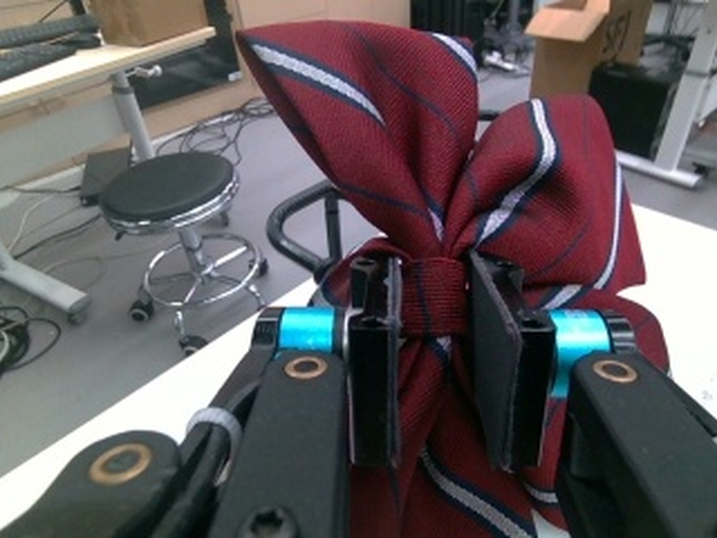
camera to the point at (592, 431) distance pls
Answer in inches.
The camera is 2.4in from the point at (592, 431).
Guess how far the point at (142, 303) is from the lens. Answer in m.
Approximately 1.402m.
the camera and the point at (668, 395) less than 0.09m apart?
yes
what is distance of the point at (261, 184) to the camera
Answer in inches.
I'd estimate 79.4in.
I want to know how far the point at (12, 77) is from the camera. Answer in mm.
It's roughly 1154mm from the lens.
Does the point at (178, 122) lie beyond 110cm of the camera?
yes
